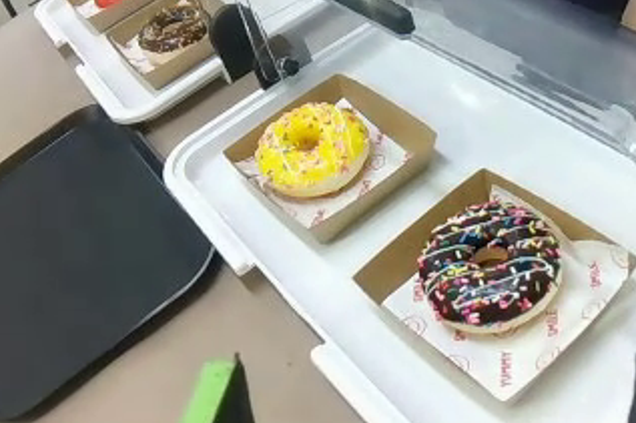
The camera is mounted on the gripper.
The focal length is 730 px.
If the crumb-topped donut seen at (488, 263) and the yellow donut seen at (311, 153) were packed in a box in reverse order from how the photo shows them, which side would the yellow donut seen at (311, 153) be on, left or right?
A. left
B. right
B
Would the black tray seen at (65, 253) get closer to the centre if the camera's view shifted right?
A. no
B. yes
A
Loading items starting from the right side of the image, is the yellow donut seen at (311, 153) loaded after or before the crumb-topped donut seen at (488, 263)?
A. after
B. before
A
